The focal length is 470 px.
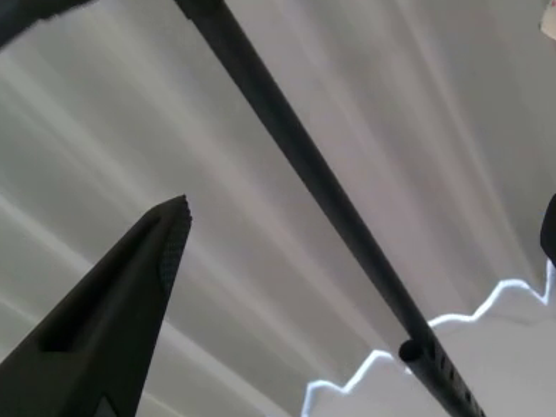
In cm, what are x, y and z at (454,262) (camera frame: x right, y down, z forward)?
(45.8, 14.0, 115.4)

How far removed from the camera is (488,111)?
0.937 m

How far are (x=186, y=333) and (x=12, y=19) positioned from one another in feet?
3.243

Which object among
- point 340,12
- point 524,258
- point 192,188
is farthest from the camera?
point 524,258

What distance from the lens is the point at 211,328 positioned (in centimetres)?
113.9

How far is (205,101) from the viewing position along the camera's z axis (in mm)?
865

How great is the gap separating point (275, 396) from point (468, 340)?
556 mm

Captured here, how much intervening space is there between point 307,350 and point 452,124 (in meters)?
0.700

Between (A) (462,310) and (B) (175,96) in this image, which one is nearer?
(B) (175,96)

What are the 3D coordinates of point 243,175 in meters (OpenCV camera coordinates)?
(-0.065, -0.065, 0.949)

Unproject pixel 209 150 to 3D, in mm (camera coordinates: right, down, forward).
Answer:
(-127, -111, 911)

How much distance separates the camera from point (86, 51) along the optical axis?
2.653 feet

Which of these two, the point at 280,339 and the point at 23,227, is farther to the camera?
the point at 280,339

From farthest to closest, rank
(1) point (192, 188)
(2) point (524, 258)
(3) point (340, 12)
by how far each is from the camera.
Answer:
(2) point (524, 258), (1) point (192, 188), (3) point (340, 12)

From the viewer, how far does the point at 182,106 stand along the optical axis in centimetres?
86.0

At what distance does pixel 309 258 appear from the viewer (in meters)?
1.074

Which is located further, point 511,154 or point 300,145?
point 511,154

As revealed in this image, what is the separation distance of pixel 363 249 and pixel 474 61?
749 millimetres

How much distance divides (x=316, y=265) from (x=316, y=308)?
0.148m

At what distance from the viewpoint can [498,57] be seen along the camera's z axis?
87.7cm

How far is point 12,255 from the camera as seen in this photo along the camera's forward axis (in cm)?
98.0

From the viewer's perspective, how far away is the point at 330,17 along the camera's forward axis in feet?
2.668

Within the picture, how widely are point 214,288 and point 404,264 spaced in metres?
0.472
